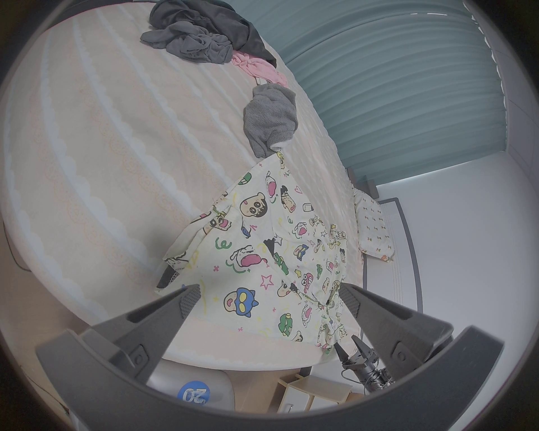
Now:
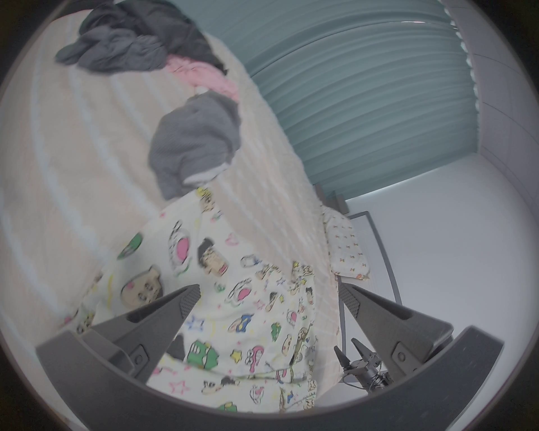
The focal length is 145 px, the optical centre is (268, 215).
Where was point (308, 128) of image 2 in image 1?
[342, 113]
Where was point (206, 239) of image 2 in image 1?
[283, 186]
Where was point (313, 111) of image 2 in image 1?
[346, 97]
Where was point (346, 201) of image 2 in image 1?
[377, 187]
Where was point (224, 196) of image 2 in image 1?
[288, 162]
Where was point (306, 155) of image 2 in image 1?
[338, 139]
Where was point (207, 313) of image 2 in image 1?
[283, 235]
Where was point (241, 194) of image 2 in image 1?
[297, 163]
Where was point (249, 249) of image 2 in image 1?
[307, 199]
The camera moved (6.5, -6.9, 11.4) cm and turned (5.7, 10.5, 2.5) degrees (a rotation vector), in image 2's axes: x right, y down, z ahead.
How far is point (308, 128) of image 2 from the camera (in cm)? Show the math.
Match in image 1: (342, 113)
Lens distortion: too large to triangulate
Depth ≈ 122.1 cm
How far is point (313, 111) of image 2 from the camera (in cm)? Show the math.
Match in image 1: (346, 97)
Lens distortion: too large to triangulate
Depth ≈ 110.2 cm
